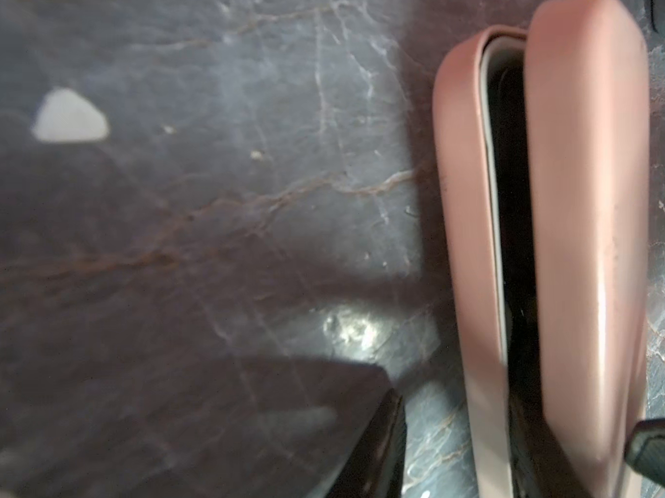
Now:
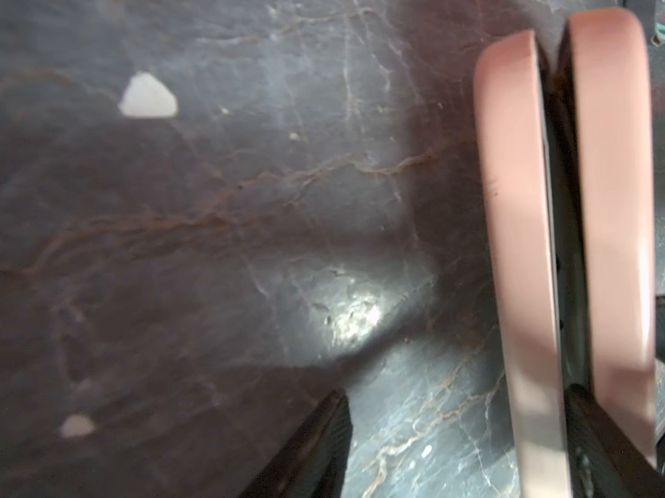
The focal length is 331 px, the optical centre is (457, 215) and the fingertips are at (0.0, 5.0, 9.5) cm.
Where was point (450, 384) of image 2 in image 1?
[450, 423]
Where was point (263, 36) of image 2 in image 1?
[213, 39]
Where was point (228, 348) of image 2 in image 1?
[182, 402]
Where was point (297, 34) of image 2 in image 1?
[257, 35]
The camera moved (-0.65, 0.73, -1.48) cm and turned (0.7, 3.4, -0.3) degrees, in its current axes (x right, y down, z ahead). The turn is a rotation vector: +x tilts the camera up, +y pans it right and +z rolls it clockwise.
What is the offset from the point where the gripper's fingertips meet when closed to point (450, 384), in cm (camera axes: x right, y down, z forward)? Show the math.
In image 1: (450, 423)
Lens distortion: small
With the camera's turn undone = (450, 423) rotated by (-0.7, -3.4, 0.3) degrees = (429, 429)
Parallax in y = 429 - 384 = 45 px
Pixels from centre = 429 - 215 = 214 px
Depth = (focal length · move down - pixels from centre · move ahead) / parallax = (331 · 0.73 - 214 · (-1.48)) / 45 = (241.63 - (-316.72)) / 45 = 558.35 / 45 = 12.4 cm
Right of the camera ≈ -0.3 cm
Down from the camera ≈ 5.9 cm
Offset = (right, down, depth) - fingertips = (-0.3, 5.9, 12.4) - (0.0, 5.0, 9.5) = (-0.3, 0.9, 2.9) cm
Between the fingers? no
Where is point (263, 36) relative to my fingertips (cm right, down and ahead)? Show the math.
In image 1: (213, 39)
Lens distortion: small
With the camera's turn undone = (213, 39) rotated by (-0.7, -3.4, 0.3) degrees = (184, 35)
Parallax in x = 184 - 263 = -79 px
Pixels from centre = 184 - 457 = -273 px
Depth = (focal length · move right - pixels from centre · move ahead) / parallax = (331 · (-0.65) - (-273) · (-1.48)) / (-79) = (-215.15 - 404.04) / (-79) = -619.19 / (-79) = 7.8 cm
Right of the camera ≈ -4.6 cm
Down from the camera ≈ -4.0 cm
Offset = (right, down, depth) - fingertips = (-4.6, -4.0, 7.8) - (0.0, 5.0, 9.5) = (-4.6, -9.0, -1.7) cm
Between the fingers? no
